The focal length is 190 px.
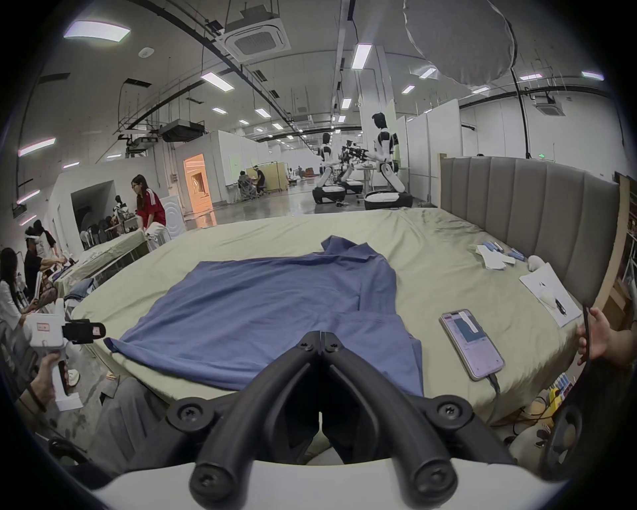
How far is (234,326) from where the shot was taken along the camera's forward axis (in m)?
0.34

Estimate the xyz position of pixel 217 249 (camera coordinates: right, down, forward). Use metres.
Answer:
(-0.466, -0.028, 0.792)

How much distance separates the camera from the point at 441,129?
2.13 meters

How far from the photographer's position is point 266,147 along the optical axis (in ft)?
24.43

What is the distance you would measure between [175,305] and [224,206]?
24.354ft

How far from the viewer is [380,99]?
454.5 cm

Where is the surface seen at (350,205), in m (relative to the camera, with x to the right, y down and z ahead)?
(0.653, -0.998, 3.686)

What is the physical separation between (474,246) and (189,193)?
8886mm

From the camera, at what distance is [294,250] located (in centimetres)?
68.1

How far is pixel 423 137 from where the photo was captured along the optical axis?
2.77m

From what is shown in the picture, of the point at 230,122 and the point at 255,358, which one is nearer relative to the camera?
the point at 255,358

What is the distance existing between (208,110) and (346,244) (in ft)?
32.92

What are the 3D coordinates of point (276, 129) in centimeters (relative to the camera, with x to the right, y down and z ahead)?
(-186.6, -561.7, 715.0)

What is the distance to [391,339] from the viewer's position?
263 mm

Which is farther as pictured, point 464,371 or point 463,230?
point 463,230

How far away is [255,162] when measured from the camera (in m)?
7.67

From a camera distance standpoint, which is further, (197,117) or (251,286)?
(197,117)

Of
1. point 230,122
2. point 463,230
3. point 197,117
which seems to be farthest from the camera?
point 230,122

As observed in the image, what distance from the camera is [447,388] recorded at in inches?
7.06

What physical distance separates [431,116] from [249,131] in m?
7.78

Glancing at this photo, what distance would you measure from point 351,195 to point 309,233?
175.18 inches

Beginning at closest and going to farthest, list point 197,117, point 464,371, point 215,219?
1. point 464,371
2. point 215,219
3. point 197,117

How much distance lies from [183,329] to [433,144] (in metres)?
3.78
